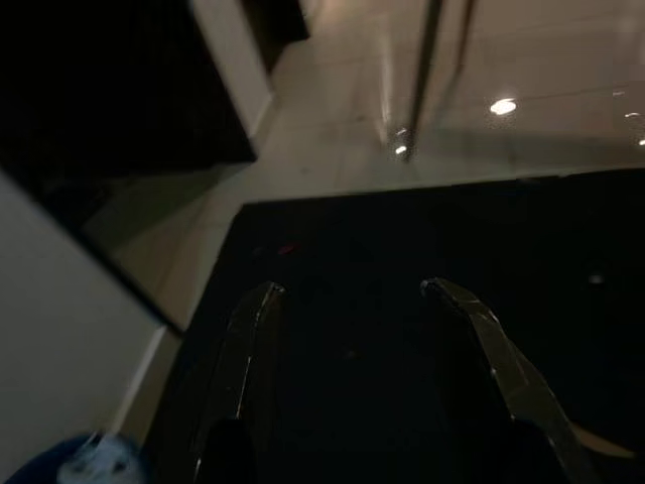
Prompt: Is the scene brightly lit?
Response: No, the scene is quite dark.

Prompt: What is the distance between the camera and the surface at (115,439)?
Response: 68.3cm

Prompt: Depth to the surface at (538,382), please.
Response: 7.2cm

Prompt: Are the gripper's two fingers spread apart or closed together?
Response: spread apart

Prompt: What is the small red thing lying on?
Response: The small red thing is lying on the large black surface.

